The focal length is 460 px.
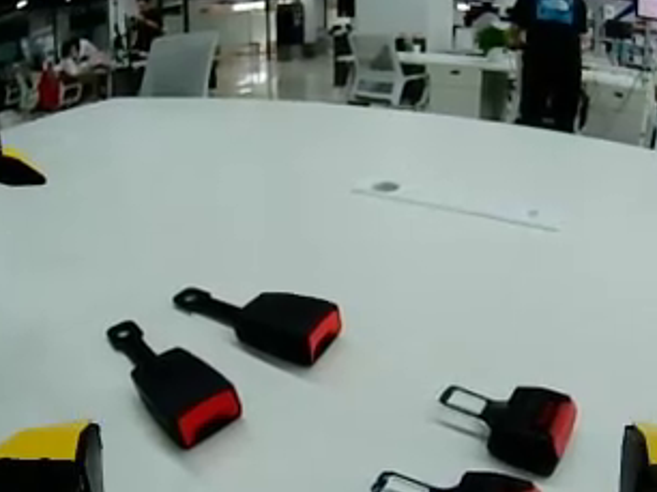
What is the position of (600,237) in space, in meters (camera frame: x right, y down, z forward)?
(0.363, -0.010, 0.531)

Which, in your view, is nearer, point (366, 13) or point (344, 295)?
point (344, 295)

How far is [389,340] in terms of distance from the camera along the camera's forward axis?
0.366m

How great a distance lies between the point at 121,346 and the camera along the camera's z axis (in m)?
0.347

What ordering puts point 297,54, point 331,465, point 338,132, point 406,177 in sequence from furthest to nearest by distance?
point 297,54 > point 338,132 > point 406,177 > point 331,465

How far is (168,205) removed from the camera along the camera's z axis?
2.153 feet

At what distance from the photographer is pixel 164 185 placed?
733mm

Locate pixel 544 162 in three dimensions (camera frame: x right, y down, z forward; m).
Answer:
(0.442, -0.171, 0.847)

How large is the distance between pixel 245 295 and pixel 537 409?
0.284 metres

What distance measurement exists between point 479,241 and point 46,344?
484mm

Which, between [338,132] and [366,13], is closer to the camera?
[338,132]

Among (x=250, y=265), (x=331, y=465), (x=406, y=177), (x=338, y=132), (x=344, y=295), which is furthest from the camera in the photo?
(x=338, y=132)

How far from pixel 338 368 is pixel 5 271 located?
1.449ft

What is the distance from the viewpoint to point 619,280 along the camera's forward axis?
0.432 metres

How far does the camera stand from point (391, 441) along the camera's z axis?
270mm

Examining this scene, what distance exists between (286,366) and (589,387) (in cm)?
23.6

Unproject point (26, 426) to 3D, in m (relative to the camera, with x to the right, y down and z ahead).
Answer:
(-0.223, 0.134, 0.262)

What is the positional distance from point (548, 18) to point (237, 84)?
4.069m

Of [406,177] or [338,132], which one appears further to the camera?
[338,132]

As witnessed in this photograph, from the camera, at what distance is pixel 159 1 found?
19.239 feet

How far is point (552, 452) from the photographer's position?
22.3 centimetres

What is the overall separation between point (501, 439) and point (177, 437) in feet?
0.656

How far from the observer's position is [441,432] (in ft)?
0.898
